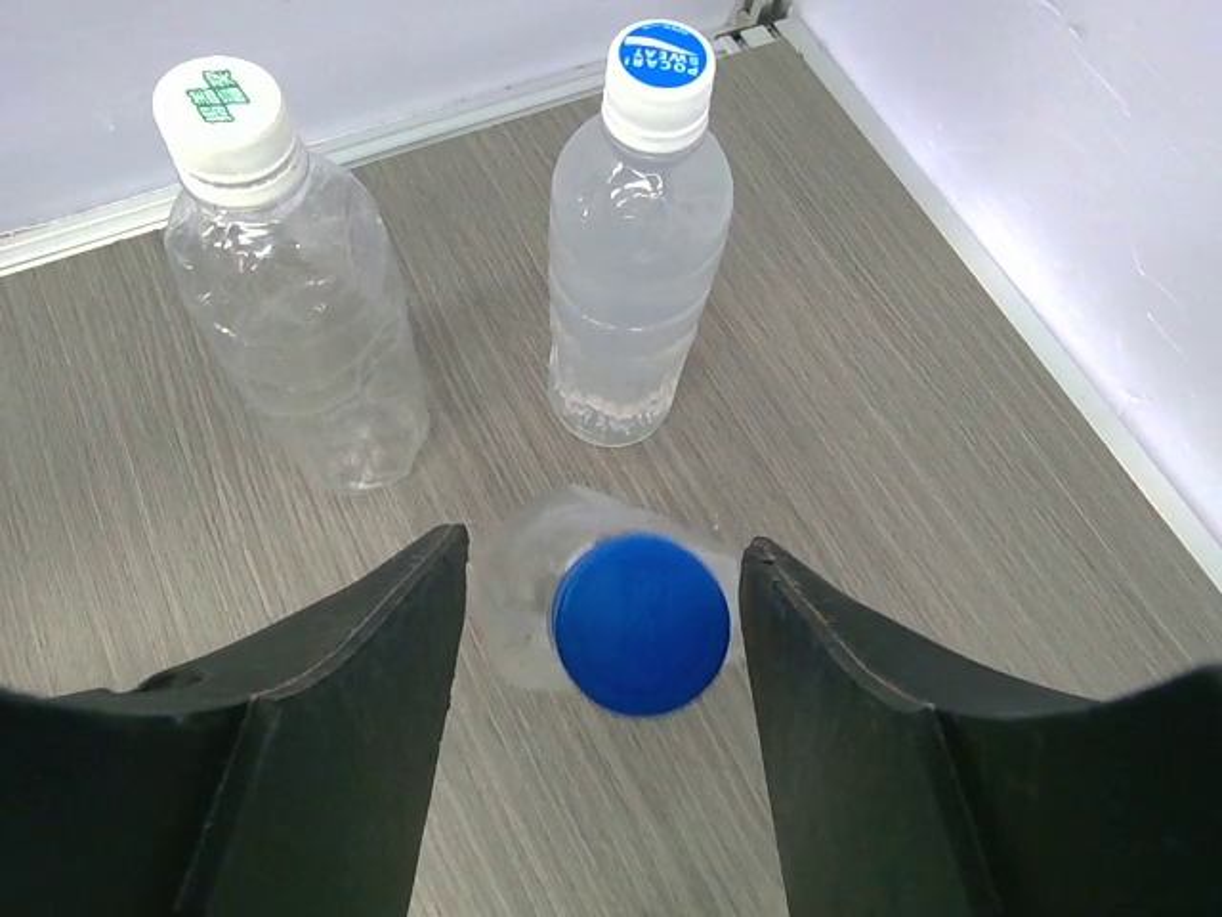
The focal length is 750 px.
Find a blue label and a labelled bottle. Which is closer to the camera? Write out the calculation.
Blue label: pixel (663, 56), depth ≈ 20.0 cm
Labelled bottle: pixel (604, 600), depth ≈ 14.5 cm
Comparison: 14.5 < 20.0
Closer to the camera: labelled bottle
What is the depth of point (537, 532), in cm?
36.1
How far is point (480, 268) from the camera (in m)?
0.413
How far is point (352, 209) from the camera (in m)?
0.221
